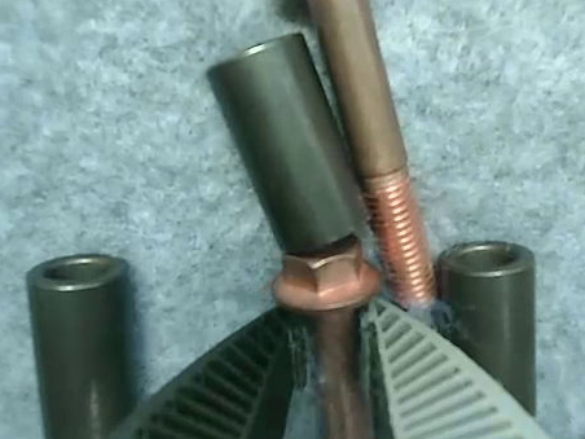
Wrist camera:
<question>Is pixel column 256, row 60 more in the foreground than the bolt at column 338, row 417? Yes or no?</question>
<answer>yes</answer>
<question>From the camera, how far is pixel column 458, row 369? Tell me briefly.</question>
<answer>About 9.4 centimeters from the camera.</answer>
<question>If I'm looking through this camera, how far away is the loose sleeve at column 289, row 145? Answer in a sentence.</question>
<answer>Its depth is about 9.6 centimeters.</answer>
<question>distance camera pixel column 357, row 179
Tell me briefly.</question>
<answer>10.4 centimeters from the camera.</answer>
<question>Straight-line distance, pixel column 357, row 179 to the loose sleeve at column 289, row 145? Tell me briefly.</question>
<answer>Roughly 1.6 centimeters in a straight line.</answer>
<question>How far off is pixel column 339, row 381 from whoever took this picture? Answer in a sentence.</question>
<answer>I'd say 11.2 centimeters.</answer>
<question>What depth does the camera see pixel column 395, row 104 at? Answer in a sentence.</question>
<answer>It's about 10.8 centimeters away.</answer>
